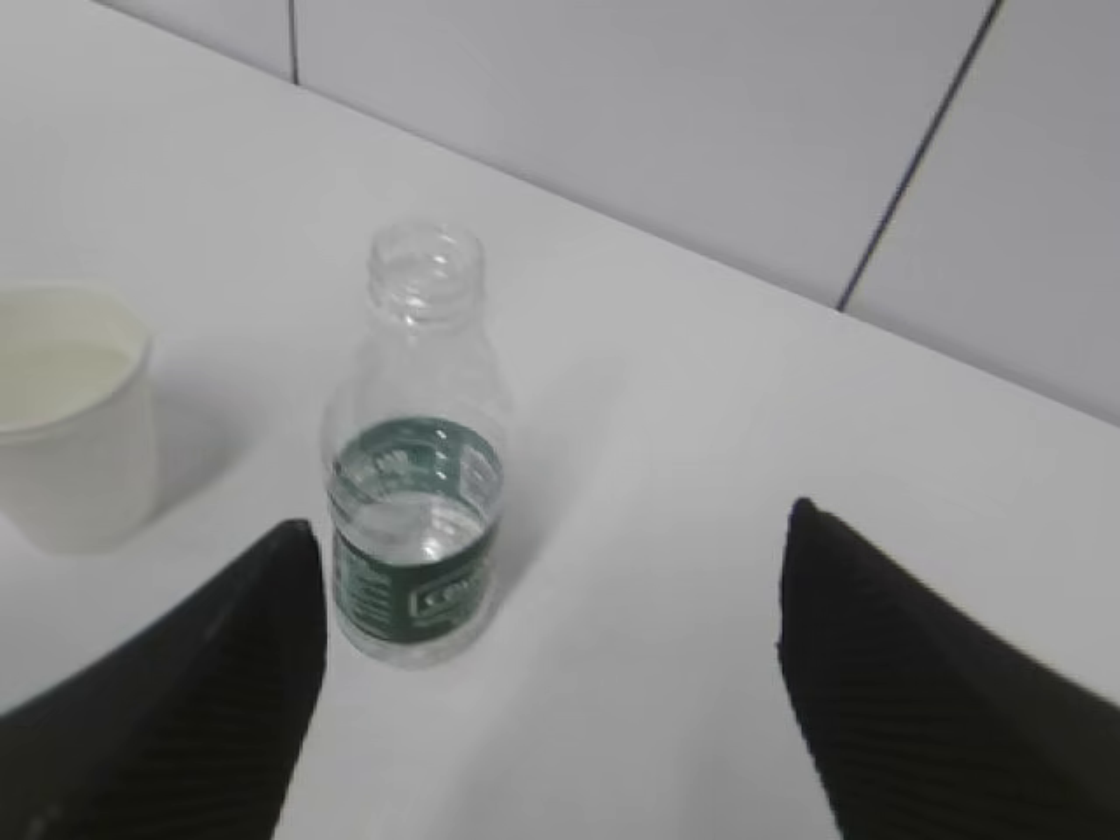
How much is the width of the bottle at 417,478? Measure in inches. Somewhere near 2.2 in.
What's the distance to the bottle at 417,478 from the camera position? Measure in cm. Depth: 25.7 cm.
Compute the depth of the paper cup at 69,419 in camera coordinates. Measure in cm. The paper cup at 69,419 sits about 28.2 cm away.
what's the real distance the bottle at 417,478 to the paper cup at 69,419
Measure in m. ~0.121 m
